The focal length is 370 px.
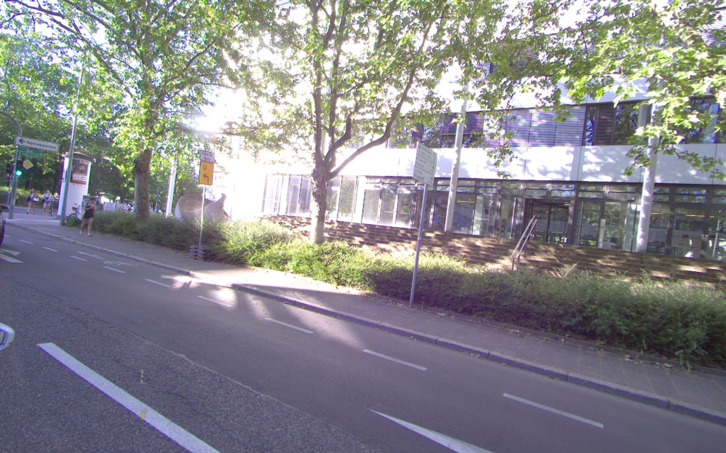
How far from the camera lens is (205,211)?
593 inches

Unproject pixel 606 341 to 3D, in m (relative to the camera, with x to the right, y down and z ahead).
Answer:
(4.37, 1.83, 6.73)

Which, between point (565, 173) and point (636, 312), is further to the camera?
point (565, 173)

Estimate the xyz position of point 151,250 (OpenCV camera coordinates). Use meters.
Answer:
(-7.82, 0.49, 13.71)

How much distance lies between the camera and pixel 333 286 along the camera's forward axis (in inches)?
390

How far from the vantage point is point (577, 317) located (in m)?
7.09

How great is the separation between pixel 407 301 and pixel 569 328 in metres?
3.42

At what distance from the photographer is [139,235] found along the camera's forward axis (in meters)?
15.4

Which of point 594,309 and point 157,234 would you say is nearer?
point 594,309

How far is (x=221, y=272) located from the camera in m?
10.4

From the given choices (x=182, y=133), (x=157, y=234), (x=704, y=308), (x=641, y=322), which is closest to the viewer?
(x=704, y=308)

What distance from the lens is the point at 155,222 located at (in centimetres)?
1457

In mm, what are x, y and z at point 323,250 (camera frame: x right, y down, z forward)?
(-1202, 379, 10850)

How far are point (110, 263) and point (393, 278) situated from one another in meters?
7.84

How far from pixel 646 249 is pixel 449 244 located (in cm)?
718

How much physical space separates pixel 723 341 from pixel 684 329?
0.53 meters

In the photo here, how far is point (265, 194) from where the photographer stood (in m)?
30.4

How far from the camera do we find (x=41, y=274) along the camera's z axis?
24.3 feet

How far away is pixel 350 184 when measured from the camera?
116 ft

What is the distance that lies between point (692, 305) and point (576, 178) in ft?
44.6

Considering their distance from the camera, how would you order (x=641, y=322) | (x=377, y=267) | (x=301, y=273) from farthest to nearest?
1. (x=301, y=273)
2. (x=377, y=267)
3. (x=641, y=322)

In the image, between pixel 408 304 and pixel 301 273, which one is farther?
pixel 301 273

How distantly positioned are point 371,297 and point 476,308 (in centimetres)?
258
